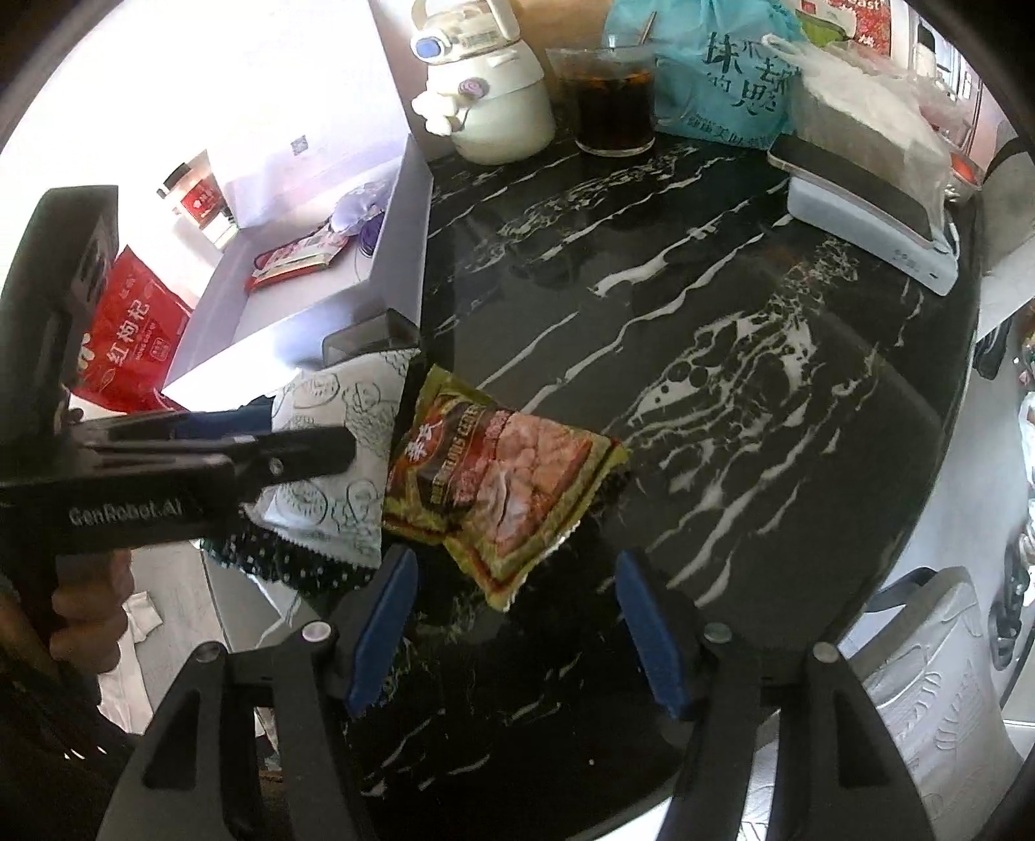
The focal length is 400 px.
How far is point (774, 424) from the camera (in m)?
0.14
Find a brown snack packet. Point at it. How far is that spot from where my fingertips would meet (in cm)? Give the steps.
Where the fingertips would meet: pixel (518, 545), depth ≈ 12.9 cm
Brown snack packet: pixel (483, 451), depth ≈ 15.5 cm
Ahead = object depth - fingertip depth = 15.5 - 12.9 = 2.6 cm
Right of the fingertips ≈ -1.3 cm
Down from the fingertips ≈ -3.0 cm
Straight-line distance = sqrt(ahead^2 + right^2 + down^2) = sqrt(2.6^2 + (-1.3)^2 + (-3.0)^2) = 4.2 cm
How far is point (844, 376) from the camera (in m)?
0.14
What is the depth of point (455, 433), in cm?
16.1
